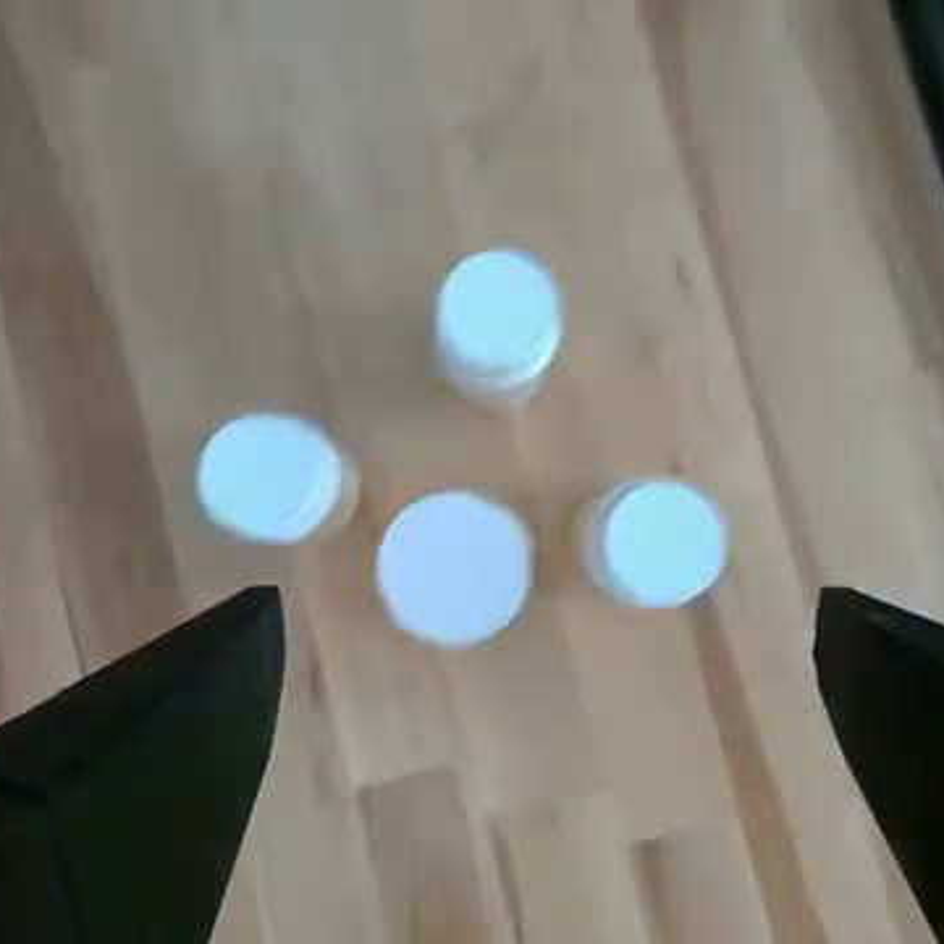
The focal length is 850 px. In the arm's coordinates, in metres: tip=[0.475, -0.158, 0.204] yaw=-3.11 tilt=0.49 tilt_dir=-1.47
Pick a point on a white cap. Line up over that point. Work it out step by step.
White cap: at (452, 567)
Spot straight below the gripper: (532, 597)
Gap right in the image: about -0.024 m
Gap up in the image: about 0.010 m
Image right, in the arm's axes = (cos(yaw), sin(yaw)) = (cos(-3.11), sin(-3.11)) = (-1.000, -0.032)
Image up, in the arm's axes = (-sin(yaw), cos(yaw)) = (0.032, -1.000)
Move = gap right * image right + gap up * image up = -0.024 * (-1.000, -0.032) + 0.010 * (0.032, -1.000) = (0.024, -0.009) m
Target = tip + move = (0.475, -0.158) + (0.024, -0.009) = (0.499, -0.167) m
Distance to move = sqrt(0.024^2 + (-0.009)^2) = 0.026 m
Lined up already (within 0.02 m)? 0.026 >= 0.02, so no
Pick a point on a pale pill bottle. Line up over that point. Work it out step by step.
Pale pill bottle: at (499, 297)
Spot straight below the gripper: (532, 597)
Gap right in the image: about -0.010 m
Gap up in the image: about 0.088 m
Image right, in the arm's axes = (cos(yaw), sin(yaw)) = (cos(-3.11), sin(-3.11)) = (-1.000, -0.032)
Image up, in the arm's axes = (-sin(yaw), cos(yaw)) = (0.032, -1.000)
Move = gap right * image right + gap up * image up = -0.010 * (-1.000, -0.032) + 0.088 * (0.032, -1.000) = (0.013, -0.088) m
Target = tip + move = (0.475, -0.158) + (0.013, -0.088) = (0.488, -0.246) m
Distance to move = sqrt(0.013^2 + (-0.088)^2) = 0.089 m
Lined up already (within 0.02 m)? 0.089 >= 0.02, so no
